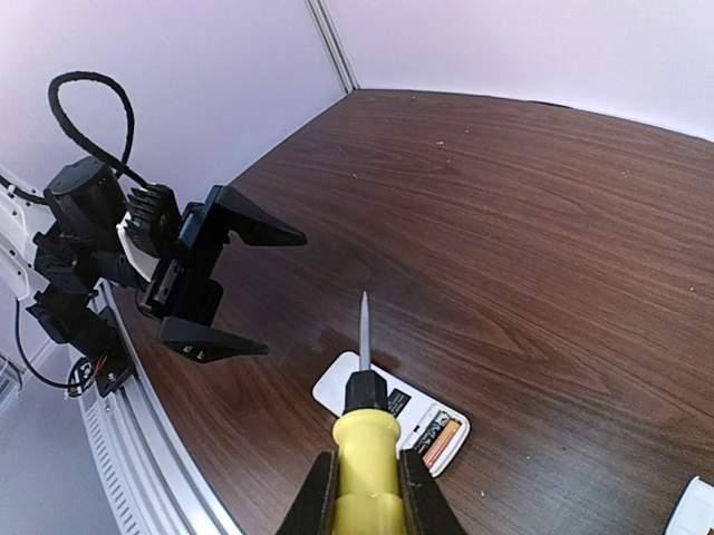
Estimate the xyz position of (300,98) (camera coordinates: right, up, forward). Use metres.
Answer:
(-0.146, 0.394, 0.830)

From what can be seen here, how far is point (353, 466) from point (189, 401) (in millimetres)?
363

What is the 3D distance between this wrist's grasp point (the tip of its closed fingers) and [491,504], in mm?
194

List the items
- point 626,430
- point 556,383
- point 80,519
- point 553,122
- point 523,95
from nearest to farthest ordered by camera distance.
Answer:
1. point 626,430
2. point 556,383
3. point 80,519
4. point 553,122
5. point 523,95

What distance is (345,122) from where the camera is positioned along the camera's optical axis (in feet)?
2.392

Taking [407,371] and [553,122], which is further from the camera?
[553,122]

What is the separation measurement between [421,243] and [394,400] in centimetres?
19.2

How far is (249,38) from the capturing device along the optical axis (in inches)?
26.95

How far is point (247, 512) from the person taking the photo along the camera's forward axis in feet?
0.880

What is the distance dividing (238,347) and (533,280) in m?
0.268

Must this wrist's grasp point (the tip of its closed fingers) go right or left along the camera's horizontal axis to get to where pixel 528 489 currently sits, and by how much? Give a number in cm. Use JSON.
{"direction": "right", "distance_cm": 11.6}

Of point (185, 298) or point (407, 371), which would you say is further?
point (407, 371)

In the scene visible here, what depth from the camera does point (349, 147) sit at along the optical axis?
0.639 meters

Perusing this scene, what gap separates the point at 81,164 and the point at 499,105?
0.610 m

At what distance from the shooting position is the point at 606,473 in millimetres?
203

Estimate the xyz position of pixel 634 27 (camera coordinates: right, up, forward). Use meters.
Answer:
(0.393, 0.344, 0.372)

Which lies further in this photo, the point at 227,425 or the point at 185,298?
the point at 227,425

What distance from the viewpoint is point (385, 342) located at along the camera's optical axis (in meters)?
0.347

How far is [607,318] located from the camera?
0.925 ft

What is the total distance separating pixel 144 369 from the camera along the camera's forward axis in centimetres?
43.0

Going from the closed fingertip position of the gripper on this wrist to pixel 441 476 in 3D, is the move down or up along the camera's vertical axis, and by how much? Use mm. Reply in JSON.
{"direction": "down", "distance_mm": 103}

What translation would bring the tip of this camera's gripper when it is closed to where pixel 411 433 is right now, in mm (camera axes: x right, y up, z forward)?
(35, -71, 171)

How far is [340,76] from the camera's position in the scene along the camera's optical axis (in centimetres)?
87.7

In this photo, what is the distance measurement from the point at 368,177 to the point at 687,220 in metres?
0.433

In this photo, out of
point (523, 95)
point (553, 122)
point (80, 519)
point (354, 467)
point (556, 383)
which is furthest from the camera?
point (523, 95)

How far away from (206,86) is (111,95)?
0.652ft

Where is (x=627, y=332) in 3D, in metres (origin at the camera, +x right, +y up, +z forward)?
(0.227, -0.058, 0.266)
